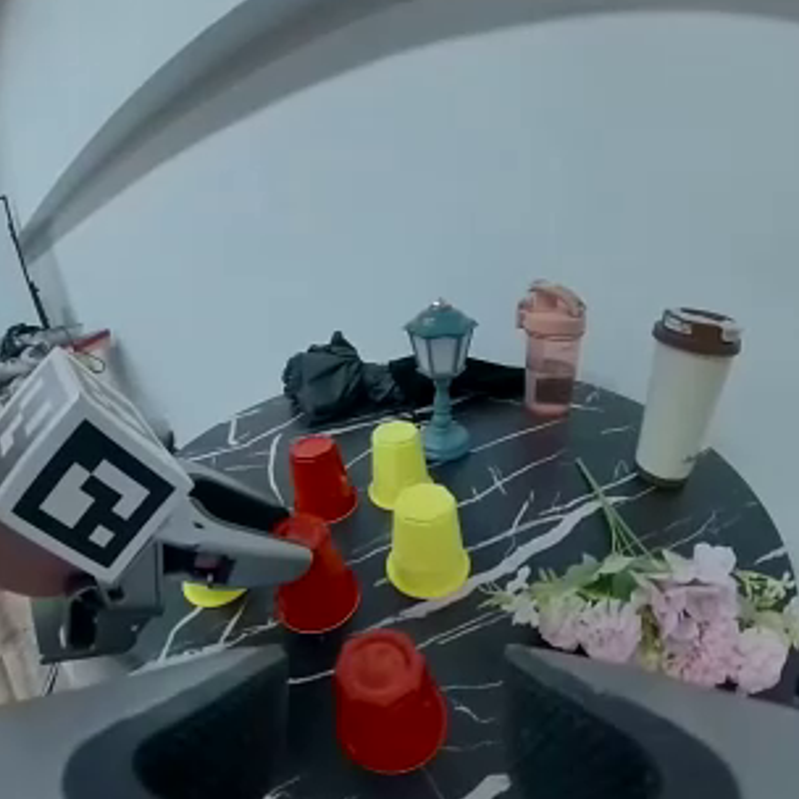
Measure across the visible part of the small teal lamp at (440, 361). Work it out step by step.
Real size ≈ 19.2 cm
Endpoints: (440, 300), (440, 461)
Size in the image = 461 − 300 = 161 px
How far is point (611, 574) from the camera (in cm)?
25.0
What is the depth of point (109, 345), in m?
1.860
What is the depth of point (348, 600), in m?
0.316
